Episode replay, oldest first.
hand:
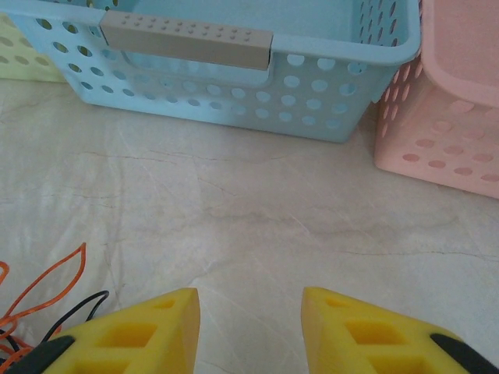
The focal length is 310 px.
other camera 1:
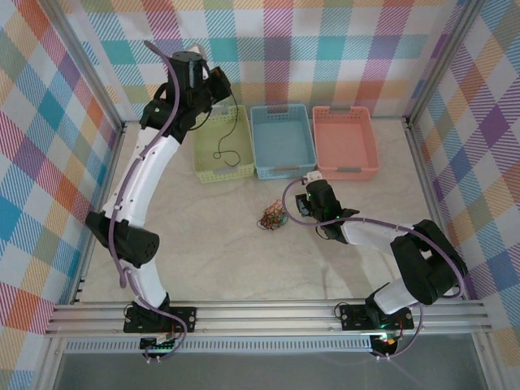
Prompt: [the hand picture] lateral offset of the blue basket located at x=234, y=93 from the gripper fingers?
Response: Left by 0.9 cm

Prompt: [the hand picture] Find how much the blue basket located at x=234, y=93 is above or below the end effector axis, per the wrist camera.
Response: Up by 4.3 cm

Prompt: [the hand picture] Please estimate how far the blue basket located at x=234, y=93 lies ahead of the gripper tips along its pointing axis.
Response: 11.6 cm

